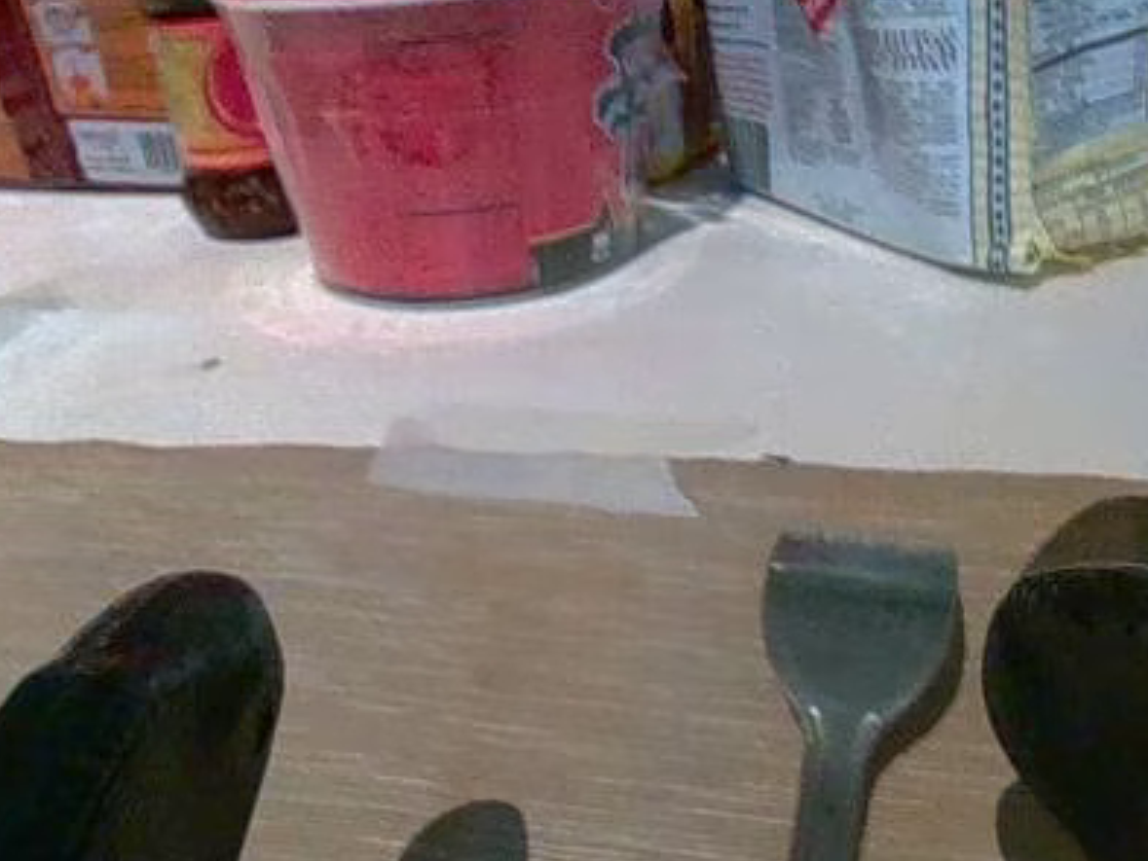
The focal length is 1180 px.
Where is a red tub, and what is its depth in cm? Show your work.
Position in the image: (454, 118)
Opposite edges: (269, 139), (639, 110)
Apparent size = √((639 - 269)² + (139 - 110)²) = 371 px
True size ≈ 10.1 cm
Depth = focal length · true size / apparent size = 1180 · 10.1 / 371 = 32.1 cm
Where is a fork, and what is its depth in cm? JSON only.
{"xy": [863, 617], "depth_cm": 17.6}
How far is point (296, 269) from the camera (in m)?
0.369
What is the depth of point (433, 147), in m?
0.297
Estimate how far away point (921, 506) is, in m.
0.207
